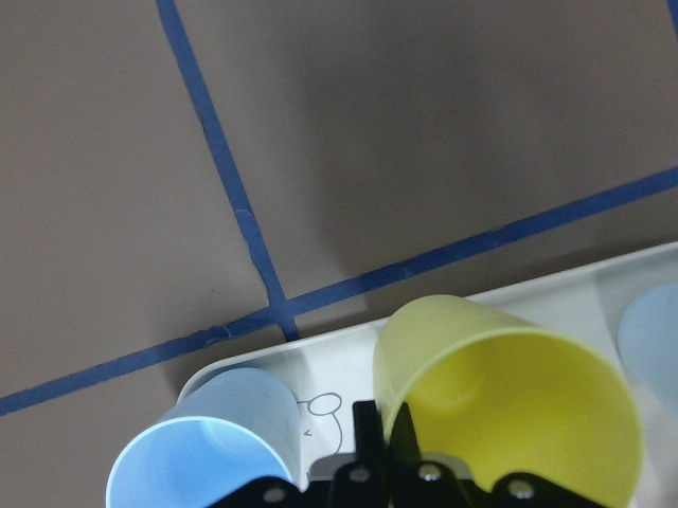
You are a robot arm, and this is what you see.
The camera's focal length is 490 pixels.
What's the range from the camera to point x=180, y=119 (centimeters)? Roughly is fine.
25 centimeters
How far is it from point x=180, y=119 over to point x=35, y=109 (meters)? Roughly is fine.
0.08 meters
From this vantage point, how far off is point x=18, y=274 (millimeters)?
264 millimeters
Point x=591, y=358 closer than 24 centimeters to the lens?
yes
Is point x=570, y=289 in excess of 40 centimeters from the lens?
no
